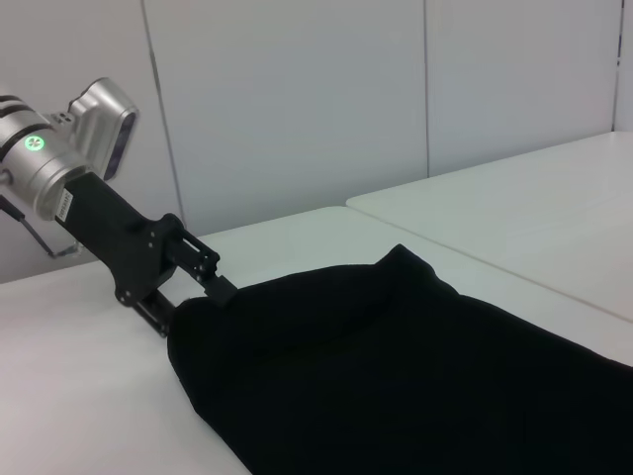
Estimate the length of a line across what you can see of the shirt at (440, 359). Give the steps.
True size ≈ 31.9 cm
Edges: (170, 359), (609, 359)
Size in the image = 609 - 170 = 439 px
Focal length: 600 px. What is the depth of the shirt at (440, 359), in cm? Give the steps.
Distance = focal length · true size / size in the image = 600 · 31.9 / 439 = 43.6 cm
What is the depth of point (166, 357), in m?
0.50
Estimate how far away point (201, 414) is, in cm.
41.0
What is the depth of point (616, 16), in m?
1.02
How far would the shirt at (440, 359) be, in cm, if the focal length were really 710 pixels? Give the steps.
Distance = focal length · true size / size in the image = 710 · 31.9 / 439 = 51.6 cm
